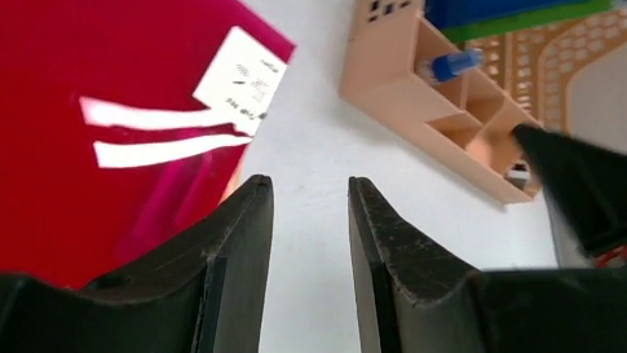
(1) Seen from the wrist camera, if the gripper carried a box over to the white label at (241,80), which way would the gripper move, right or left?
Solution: left
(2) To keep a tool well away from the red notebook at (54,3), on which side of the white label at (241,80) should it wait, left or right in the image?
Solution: right
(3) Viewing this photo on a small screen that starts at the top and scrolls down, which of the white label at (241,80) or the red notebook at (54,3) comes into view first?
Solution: the red notebook
